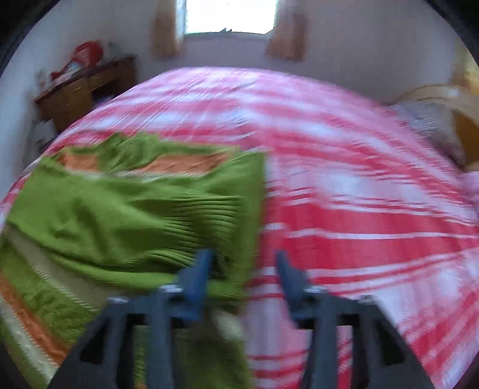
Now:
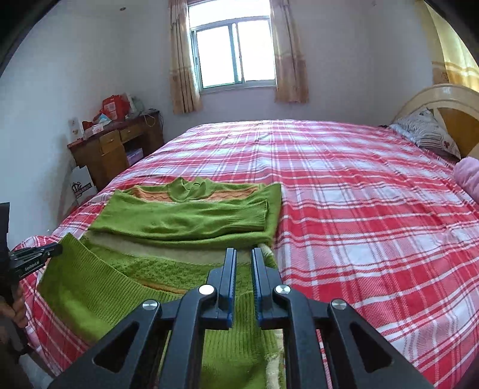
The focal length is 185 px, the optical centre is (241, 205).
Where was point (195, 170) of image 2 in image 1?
[144, 120]
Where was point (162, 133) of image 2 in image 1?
[135, 79]
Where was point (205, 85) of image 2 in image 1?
[190, 31]
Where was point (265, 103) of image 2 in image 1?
[256, 56]
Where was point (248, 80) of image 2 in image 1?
[241, 29]
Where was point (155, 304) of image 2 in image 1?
on the gripper
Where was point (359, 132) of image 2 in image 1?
[364, 102]
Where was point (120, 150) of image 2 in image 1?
[87, 99]
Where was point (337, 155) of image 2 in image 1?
[343, 123]
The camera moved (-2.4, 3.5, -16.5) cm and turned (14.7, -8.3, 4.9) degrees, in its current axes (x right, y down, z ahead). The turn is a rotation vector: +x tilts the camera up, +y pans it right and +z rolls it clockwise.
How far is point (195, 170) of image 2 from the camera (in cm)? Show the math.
Same point in image 1: (144, 120)
Lens distortion: too large to triangulate
Depth ≈ 54.9 cm
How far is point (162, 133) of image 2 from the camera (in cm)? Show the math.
Same point in image 1: (135, 79)
Lens distortion: too large to triangulate
Depth ≈ 222.4 cm
